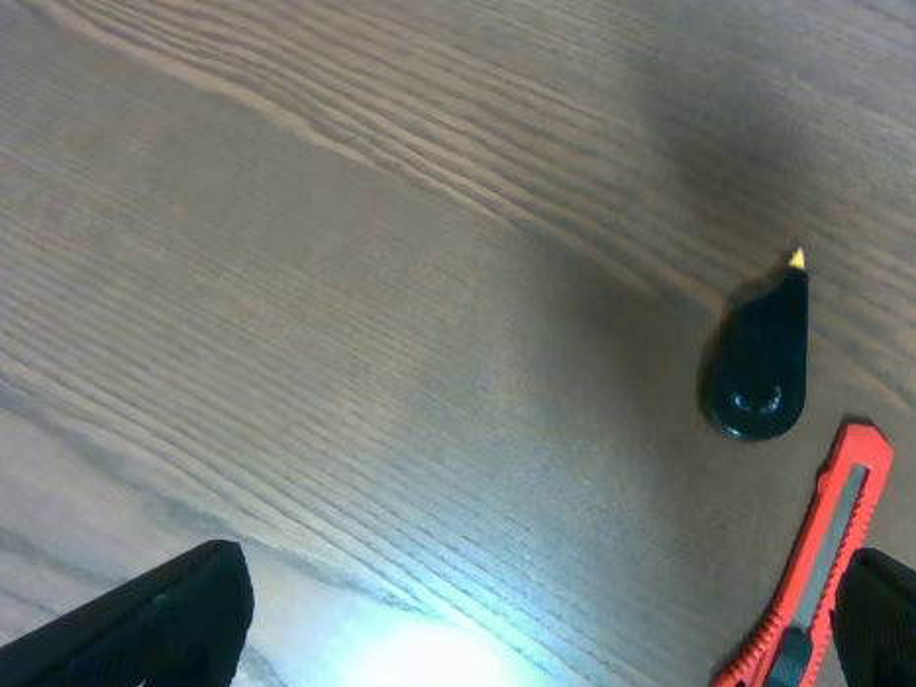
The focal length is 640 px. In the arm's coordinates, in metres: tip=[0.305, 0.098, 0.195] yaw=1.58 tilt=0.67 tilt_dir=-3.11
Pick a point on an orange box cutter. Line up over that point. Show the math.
Orange box cutter: at (771, 676)
Spot straight below the gripper: (540, 522)
Error right in the image ≈ 0.100 m
Error up in the image ≈ -0.063 m
Image right, in the arm's axes = (cos(yaw), sin(yaw)) = (cos(1.58), sin(1.58)) = (-0.009, 1.000)
Image up, in the arm's axes = (-sin(yaw), cos(yaw)) = (-1.000, -0.009)
Move = error right * image right + error up * image up = 0.100 * (-0.009, 1.000) + (-0.063) * (-1.000, -0.009) = (0.062, 0.101) m
New position = tip + move = (0.305, 0.098) + (0.062, 0.101) = (0.367, 0.199) m
Length of the move = sqrt(0.062^2 + 0.101^2) = 0.119 m
Lined up already (within 0.02 m)? 0.119 >= 0.02, so no
